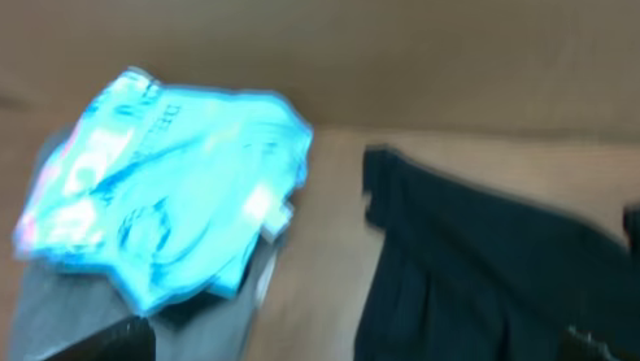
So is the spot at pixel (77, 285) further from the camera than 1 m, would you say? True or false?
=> false
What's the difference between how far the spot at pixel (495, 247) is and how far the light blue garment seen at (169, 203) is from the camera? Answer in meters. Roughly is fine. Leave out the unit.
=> 0.12
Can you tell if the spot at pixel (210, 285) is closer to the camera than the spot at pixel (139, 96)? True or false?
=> true
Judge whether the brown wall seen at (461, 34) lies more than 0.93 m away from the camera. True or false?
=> false
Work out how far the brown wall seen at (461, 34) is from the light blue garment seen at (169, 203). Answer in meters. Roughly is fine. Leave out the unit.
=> 0.32
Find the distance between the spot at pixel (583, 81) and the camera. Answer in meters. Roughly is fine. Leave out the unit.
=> 0.47
